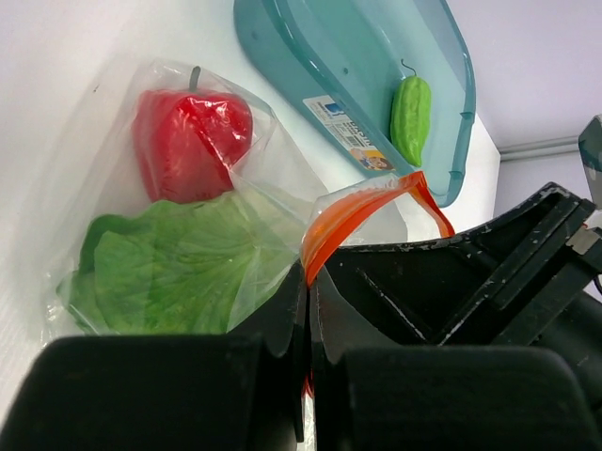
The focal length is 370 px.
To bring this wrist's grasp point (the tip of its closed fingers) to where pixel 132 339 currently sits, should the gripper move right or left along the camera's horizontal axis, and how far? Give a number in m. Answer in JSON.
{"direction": "left", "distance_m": 0.018}

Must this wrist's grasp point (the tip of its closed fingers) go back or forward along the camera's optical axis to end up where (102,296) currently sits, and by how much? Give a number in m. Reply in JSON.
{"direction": "forward", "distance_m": 0.068}

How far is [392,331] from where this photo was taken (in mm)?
158

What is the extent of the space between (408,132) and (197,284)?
34.8cm

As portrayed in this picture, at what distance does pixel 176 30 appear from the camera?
28.8 centimetres

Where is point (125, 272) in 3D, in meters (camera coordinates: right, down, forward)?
(-0.110, 0.029, 0.223)

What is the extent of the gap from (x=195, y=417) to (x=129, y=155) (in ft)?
0.87

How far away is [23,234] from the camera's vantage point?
216mm

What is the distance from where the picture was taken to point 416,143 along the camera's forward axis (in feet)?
1.55

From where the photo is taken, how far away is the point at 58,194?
0.751ft

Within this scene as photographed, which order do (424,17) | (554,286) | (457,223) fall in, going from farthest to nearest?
(457,223) → (424,17) → (554,286)

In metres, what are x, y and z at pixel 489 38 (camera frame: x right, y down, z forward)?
(0.315, -0.323, 0.623)

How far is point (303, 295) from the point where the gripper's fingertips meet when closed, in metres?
0.04

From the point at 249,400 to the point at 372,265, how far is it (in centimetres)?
13.8

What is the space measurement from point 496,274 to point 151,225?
0.653 ft

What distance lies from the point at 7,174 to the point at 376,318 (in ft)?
0.73

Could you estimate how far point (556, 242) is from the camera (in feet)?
0.43

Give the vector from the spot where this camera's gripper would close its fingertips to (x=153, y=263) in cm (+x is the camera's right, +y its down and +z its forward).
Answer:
(-9.7, 0.4, 8.2)

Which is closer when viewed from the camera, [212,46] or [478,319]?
[478,319]

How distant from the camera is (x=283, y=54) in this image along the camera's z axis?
0.951 ft

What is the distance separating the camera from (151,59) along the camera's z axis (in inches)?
10.78

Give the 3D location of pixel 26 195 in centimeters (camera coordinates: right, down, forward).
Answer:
(-16.7, -1.8, 21.7)

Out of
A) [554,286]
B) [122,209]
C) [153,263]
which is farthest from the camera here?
[122,209]

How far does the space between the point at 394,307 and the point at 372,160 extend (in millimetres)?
265

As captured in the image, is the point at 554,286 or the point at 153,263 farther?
the point at 153,263

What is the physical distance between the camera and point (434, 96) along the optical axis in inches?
20.80
